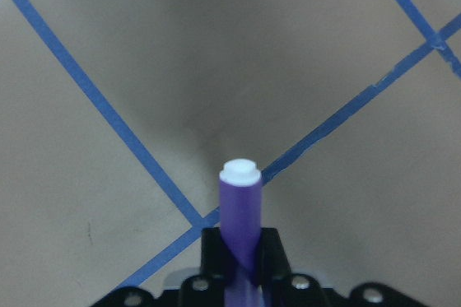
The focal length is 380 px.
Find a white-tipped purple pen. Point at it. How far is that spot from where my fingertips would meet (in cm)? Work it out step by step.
Where the fingertips would meet: pixel (239, 251), depth ~ 16.0 cm
White-tipped purple pen: pixel (241, 185), depth ~ 14.6 cm
Forward = object depth - fingertip depth = 14.6 - 16.0 = -1.4 cm
Right of the fingertips ~ 0.0 cm
Down from the fingertips ~ -3.0 cm
Distance = sqrt(forward**2 + right**2 + down**2) = sqrt((-1.4)**2 + 0.0**2 + (-3.0)**2) = 3.3 cm
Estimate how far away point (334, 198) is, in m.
0.303
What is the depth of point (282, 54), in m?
0.302
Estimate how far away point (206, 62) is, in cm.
29.9
